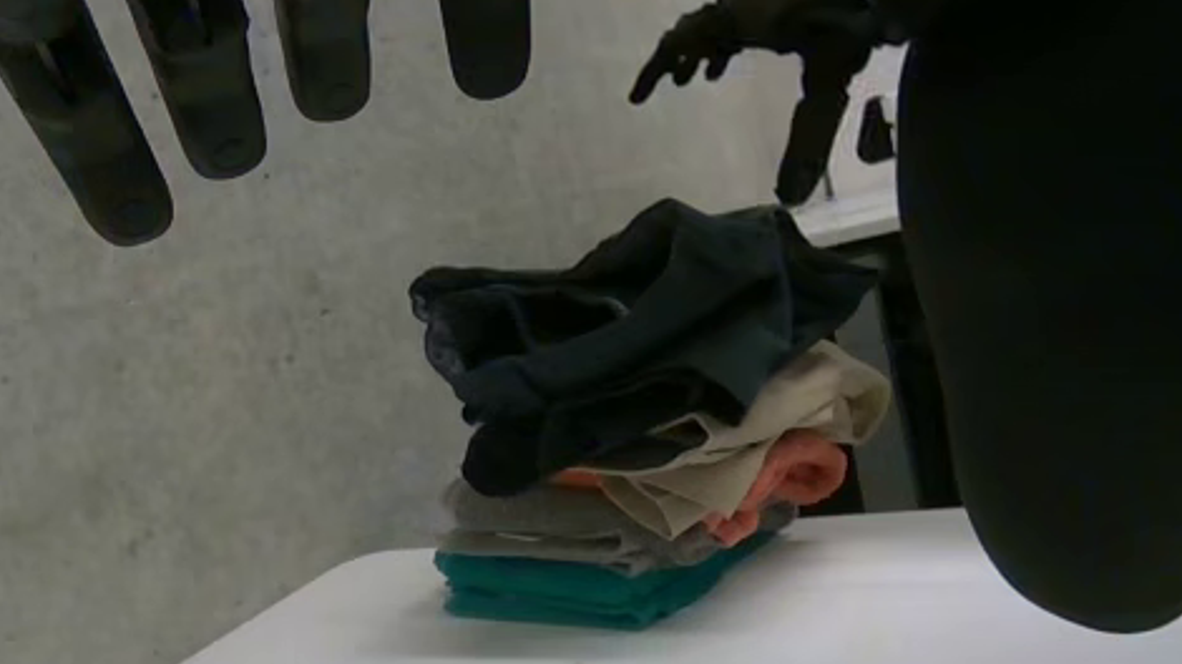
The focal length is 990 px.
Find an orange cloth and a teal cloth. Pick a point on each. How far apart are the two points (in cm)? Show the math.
Orange cloth: at (803, 471), depth ~ 66.1 cm
Teal cloth: at (491, 589), depth ~ 72.1 cm
Difference in the image plane ~ 22.8 cm
Depth difference = 72.1 - 66.1 = 6.0 cm
Total distance = sqrt(difference in the image plane**2 + depth difference**2) = sqrt(22.8**2 + 6.0**2) = 23.6 cm
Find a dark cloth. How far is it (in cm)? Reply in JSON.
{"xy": [675, 320], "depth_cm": 54.3}
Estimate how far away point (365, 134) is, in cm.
109.7
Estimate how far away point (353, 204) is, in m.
1.069
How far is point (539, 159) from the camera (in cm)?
140.8
